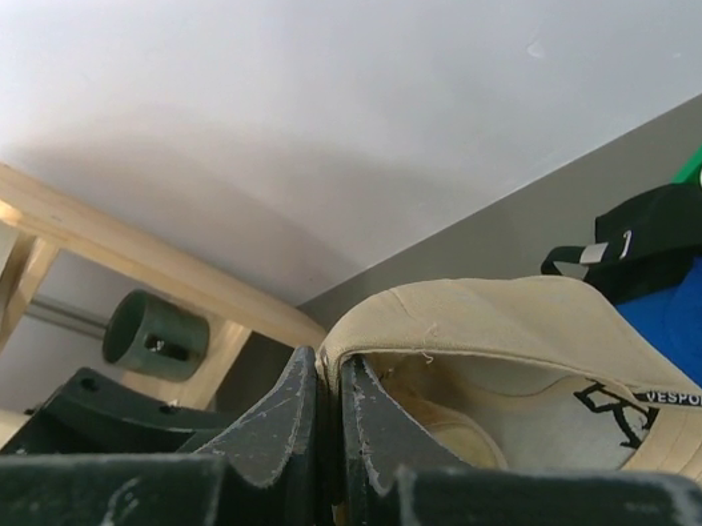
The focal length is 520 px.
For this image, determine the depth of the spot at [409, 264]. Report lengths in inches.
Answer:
about 29.4 in
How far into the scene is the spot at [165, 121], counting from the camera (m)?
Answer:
about 0.562 m
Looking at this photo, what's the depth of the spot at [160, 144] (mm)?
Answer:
about 586 mm
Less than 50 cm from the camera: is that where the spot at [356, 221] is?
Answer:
no
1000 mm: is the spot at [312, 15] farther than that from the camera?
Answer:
no
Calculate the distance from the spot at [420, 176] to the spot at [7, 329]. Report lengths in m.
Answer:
about 0.464 m
